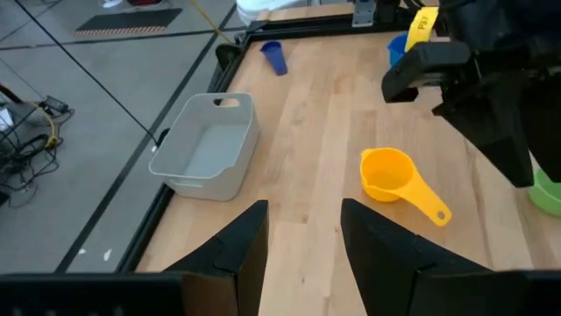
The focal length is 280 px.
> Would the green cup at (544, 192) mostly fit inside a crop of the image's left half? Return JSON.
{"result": "no"}
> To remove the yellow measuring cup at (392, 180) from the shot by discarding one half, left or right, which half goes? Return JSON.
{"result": "right"}
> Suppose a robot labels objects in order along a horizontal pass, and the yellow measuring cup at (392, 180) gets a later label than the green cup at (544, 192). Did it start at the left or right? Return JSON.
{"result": "right"}
